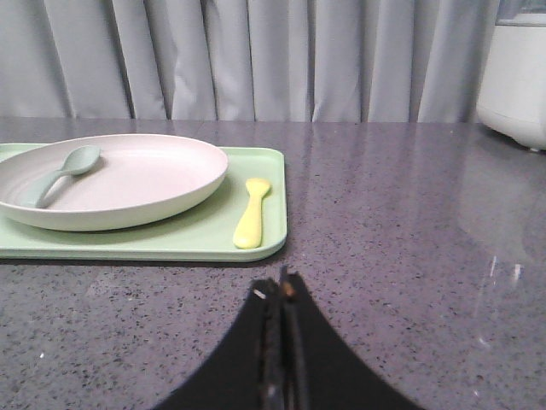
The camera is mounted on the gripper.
Q1. In this picture, how far from the camera is the white appliance near (515, 73)?
A1. 55.0cm

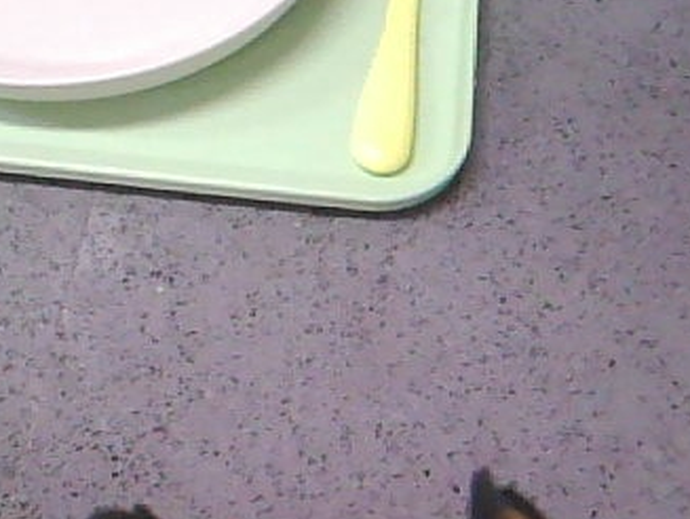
Q2. In this picture, how far from the camera is the pale-yellow fork near (399, 34)?
A2. 41.4cm

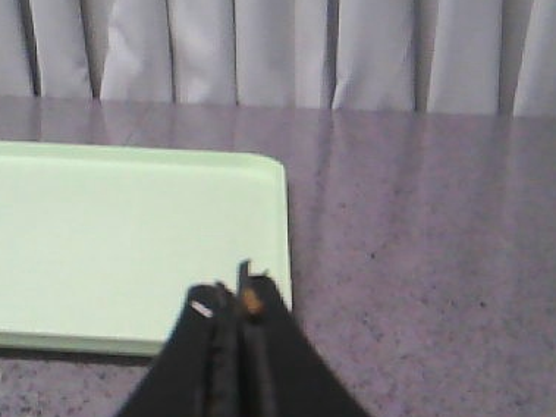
Q3. In this picture, how far from the camera is the spot at (266, 113)?
A3. 72.1cm

